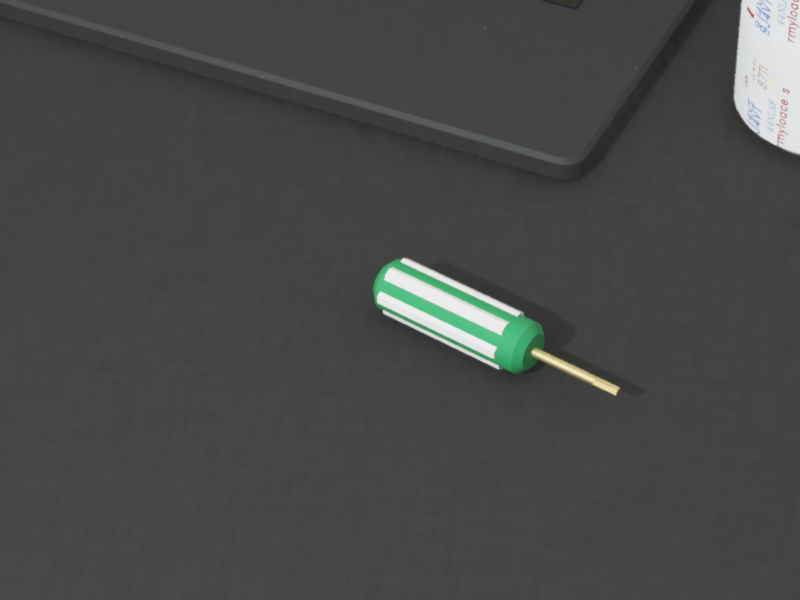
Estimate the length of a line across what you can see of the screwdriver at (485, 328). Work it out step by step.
Real size ≈ 10.6 cm
Edges: (377, 277), (619, 392)
Size in the image = √((619 - 377)² + (392 - 277)²) = 268 px
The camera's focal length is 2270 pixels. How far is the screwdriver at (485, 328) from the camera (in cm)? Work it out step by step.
Depth = focal length × real size / size in the image = 2270 × 10.6 / 268 = 89.8 cm
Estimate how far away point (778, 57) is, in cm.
90.9
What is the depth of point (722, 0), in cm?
102.3
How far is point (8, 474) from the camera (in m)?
0.822
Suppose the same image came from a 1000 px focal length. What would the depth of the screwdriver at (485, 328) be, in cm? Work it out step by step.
Depth = focal length × real size / size in the image = 1000 × 10.6 / 268 = 39.6 cm
